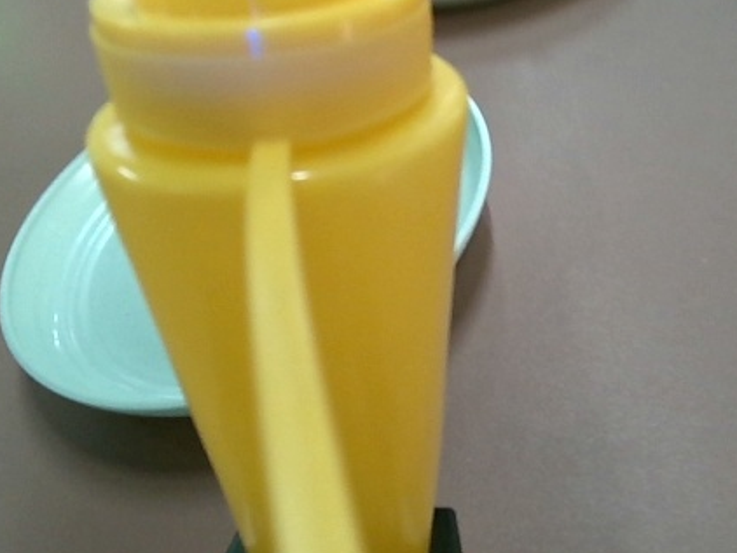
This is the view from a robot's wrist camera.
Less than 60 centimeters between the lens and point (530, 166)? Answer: yes
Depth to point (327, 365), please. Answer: I'd say 9.1 centimeters.
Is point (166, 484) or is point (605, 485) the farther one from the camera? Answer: It would be point (166, 484).
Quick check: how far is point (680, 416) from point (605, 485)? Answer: 3.1 centimeters
